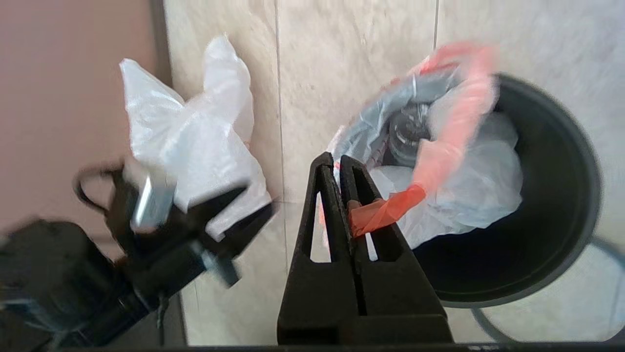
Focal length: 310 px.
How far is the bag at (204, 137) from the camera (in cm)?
63.8
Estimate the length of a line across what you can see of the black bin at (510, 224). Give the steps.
Real size ≈ 21.3 cm
Endpoints: (471, 307), (566, 111)
Apparent size = √((566 - 471)² + (307 - 111)²) = 218 px
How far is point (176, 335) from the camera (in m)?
0.956
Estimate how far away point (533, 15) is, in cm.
44.8
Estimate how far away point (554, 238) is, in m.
0.309
